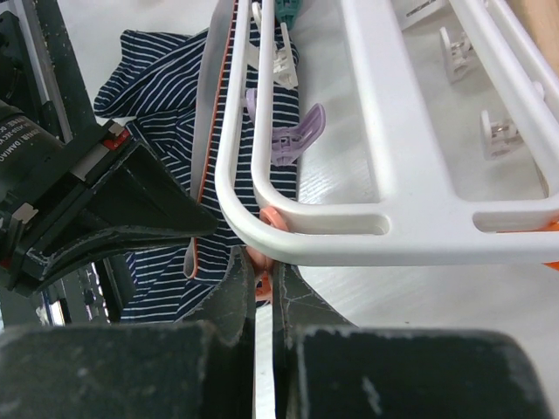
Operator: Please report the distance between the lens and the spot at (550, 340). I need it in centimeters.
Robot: The spot at (550, 340) sits about 22.3 cm away.
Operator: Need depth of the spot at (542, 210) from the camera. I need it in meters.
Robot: Roughly 0.127 m.
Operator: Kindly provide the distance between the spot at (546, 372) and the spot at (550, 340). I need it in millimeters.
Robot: Roughly 18 mm in a straight line.
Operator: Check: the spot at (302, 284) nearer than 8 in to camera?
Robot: Yes
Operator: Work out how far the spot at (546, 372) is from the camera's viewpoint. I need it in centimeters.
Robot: About 22.1 cm from the camera.
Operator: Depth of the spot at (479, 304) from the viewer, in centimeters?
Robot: The camera is 23.8 cm from the spot at (479, 304).
